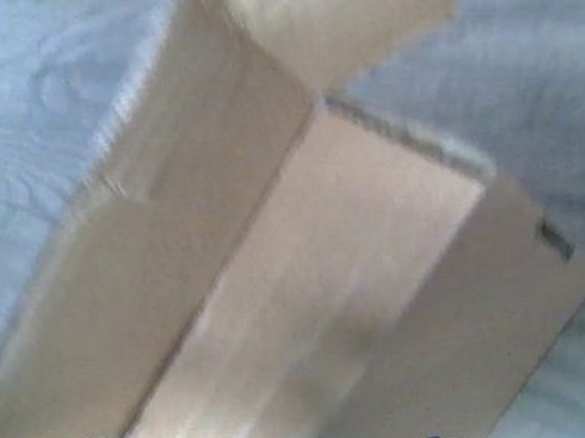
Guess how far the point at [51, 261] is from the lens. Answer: approx. 11.2 cm
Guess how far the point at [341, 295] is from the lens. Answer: approx. 12.5 cm
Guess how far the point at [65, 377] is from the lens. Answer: approx. 12.6 cm
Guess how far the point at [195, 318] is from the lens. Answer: approx. 14.7 cm
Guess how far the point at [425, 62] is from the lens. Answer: approx. 24.2 cm
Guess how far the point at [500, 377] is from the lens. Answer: approx. 16.8 cm
